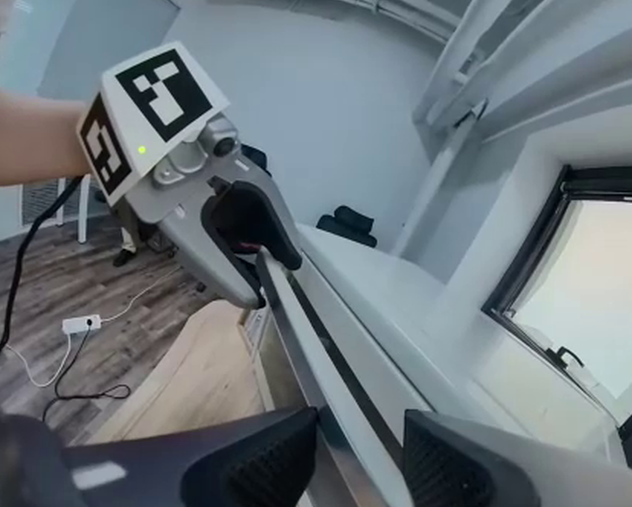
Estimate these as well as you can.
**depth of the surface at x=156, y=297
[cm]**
149.9 cm

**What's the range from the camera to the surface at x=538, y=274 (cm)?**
79.4 cm

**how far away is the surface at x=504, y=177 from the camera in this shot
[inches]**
36.4 in

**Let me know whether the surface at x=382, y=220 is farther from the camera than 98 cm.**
Yes

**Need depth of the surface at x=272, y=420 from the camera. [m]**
0.071 m

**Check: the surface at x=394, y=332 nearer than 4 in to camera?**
No

